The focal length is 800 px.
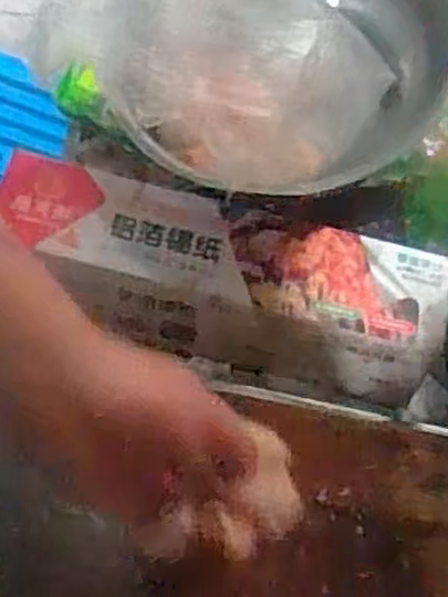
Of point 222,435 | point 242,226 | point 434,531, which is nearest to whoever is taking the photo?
point 222,435

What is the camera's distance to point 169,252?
57.8cm

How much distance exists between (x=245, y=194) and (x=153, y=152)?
0.08 metres

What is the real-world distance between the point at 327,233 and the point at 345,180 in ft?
0.13

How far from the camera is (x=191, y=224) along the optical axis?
1.926 ft

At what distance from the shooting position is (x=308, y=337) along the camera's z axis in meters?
0.57

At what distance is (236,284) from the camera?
0.57 metres

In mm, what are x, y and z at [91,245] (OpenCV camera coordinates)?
(-95, -37, 574)

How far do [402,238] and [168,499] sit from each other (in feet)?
0.94

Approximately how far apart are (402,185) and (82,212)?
0.23m

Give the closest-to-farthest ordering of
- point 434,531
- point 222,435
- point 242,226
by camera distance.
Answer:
point 222,435
point 434,531
point 242,226

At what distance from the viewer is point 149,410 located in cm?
38.8

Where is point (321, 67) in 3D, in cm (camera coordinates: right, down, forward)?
(6.7, -15.9, 56.8)

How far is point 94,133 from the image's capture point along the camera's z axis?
0.67 meters

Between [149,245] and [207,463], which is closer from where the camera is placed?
[207,463]

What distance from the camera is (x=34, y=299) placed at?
35.7cm

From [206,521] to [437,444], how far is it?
8.46 inches

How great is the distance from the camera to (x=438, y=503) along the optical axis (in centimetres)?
54.0

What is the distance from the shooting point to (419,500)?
21.29 inches

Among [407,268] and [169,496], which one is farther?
[407,268]

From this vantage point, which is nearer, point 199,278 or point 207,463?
point 207,463

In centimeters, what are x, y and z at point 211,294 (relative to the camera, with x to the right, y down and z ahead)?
(-0.9, -0.2, 56.8)

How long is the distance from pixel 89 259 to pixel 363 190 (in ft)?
0.67
